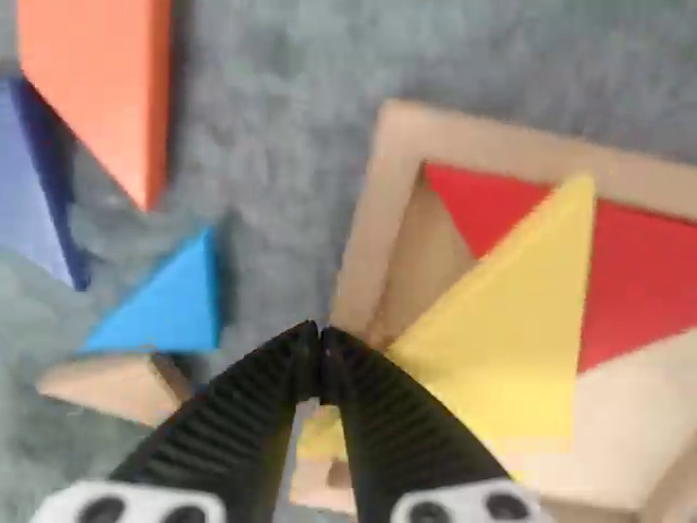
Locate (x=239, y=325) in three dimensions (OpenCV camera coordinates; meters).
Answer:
(-0.029, 0.020, 0.139)

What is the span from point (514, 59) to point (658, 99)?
34mm

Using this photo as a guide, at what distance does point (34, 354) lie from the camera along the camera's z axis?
14.4cm

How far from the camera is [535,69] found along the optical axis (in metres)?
0.112

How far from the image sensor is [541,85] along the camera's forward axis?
0.371 ft

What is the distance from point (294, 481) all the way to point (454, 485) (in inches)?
3.17

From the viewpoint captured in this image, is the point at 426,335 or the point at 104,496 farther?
the point at 426,335

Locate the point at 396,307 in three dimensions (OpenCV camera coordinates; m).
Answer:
(0.015, 0.014, 0.133)

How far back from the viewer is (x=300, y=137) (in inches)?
4.82

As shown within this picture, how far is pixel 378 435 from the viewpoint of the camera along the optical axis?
92mm

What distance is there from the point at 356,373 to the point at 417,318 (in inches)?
1.16

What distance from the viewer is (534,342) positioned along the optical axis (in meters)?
0.126

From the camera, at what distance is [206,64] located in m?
0.117

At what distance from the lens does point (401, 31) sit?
0.359 feet

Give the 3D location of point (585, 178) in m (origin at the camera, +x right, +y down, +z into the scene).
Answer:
(0.053, -0.017, 0.108)

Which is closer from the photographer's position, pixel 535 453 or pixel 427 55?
pixel 427 55

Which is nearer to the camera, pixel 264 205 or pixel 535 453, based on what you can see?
pixel 264 205

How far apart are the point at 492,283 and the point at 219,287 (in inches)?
2.80

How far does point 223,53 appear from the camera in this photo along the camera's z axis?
0.379 ft

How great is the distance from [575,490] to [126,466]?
14.0 centimetres

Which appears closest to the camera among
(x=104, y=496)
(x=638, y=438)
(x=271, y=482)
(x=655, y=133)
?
(x=104, y=496)

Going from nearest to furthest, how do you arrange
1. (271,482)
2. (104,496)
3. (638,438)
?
1. (104,496)
2. (271,482)
3. (638,438)

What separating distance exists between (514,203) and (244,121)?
67 millimetres
